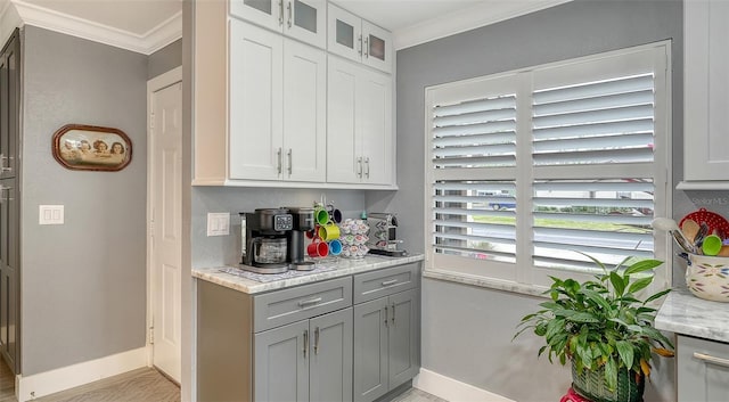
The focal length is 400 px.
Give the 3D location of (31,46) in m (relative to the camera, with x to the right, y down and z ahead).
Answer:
(-2.19, -1.02, 2.62)

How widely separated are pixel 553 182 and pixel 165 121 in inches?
108

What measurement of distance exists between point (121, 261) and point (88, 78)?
1.36m

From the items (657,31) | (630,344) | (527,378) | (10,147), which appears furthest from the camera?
(10,147)

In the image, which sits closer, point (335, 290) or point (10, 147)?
point (335, 290)

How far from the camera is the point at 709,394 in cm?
134

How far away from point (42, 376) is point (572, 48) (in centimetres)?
390

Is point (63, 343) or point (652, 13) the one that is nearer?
point (652, 13)

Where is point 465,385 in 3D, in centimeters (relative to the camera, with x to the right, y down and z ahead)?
(66, 121, 261)

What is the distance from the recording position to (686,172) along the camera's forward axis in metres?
1.69

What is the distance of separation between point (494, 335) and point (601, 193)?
3.46ft

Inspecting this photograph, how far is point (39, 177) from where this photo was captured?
265 centimetres

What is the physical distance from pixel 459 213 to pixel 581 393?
1.18 m

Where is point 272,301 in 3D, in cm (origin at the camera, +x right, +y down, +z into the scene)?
(-44, 48, 189)

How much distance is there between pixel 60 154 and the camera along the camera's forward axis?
272cm

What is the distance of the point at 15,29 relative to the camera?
2.72m

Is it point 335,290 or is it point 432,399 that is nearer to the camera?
point 335,290

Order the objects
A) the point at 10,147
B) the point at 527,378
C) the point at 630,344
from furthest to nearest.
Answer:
the point at 10,147, the point at 527,378, the point at 630,344

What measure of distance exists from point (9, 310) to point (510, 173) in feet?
11.8

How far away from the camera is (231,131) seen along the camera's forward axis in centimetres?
197

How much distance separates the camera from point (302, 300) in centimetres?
202

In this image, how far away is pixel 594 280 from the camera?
2.12 meters

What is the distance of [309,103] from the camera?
92.7 inches
